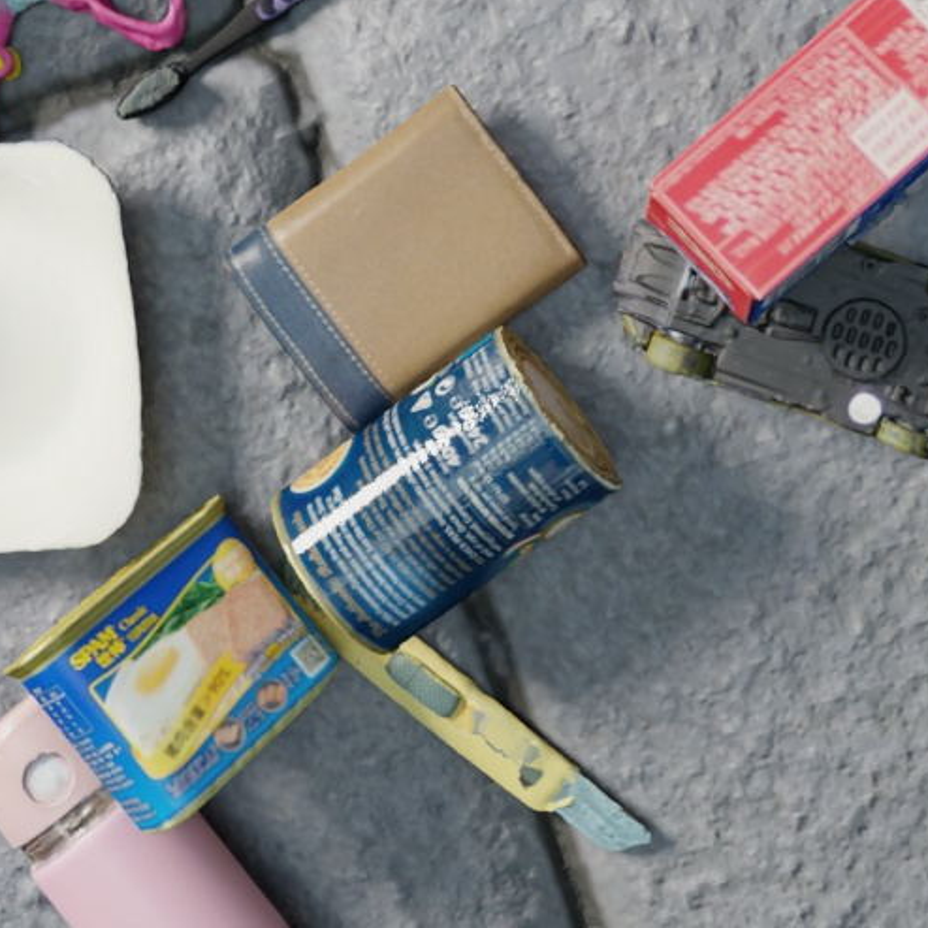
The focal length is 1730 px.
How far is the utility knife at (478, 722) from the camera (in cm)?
68.6
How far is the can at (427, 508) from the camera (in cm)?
64.5
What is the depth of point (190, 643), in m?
0.632
